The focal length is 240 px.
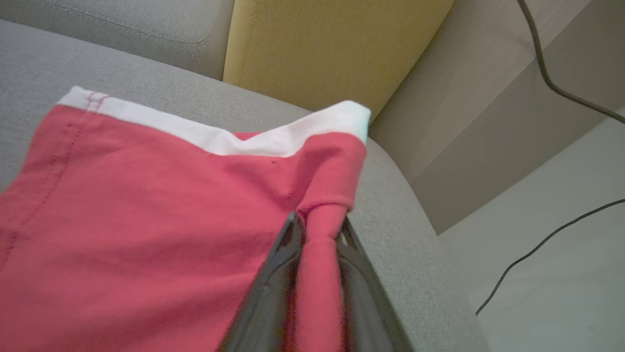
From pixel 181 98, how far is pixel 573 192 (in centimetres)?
54.0

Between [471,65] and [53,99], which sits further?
[471,65]

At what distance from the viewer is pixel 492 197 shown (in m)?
0.428

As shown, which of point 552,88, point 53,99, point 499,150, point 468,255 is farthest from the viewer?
point 468,255

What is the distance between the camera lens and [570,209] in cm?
34.6

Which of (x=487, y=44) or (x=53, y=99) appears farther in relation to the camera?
(x=487, y=44)

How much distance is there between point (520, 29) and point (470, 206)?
0.288 meters

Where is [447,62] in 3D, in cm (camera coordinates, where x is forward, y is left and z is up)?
(33.7, -18.8, 15.8)

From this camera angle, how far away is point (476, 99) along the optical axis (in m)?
0.294

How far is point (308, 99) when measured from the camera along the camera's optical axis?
1.309ft

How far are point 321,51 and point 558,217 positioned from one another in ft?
1.433

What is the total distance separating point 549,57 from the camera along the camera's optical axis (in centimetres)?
24.4

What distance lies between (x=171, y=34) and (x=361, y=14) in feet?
1.022

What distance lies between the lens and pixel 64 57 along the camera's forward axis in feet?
0.711

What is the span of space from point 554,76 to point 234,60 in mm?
399

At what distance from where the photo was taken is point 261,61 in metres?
0.352

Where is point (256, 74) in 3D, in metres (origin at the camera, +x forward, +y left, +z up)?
(0.365, 0.086, 0.152)

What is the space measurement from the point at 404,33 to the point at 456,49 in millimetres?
74

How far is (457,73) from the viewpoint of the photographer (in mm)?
322

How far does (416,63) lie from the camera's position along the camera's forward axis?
38.3 centimetres

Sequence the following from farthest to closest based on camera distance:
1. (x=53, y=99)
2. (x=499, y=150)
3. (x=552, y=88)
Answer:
(x=499, y=150) → (x=552, y=88) → (x=53, y=99)

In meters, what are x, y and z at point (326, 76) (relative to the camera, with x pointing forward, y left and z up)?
(0.373, -0.021, 0.153)

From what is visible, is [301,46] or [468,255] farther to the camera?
[468,255]
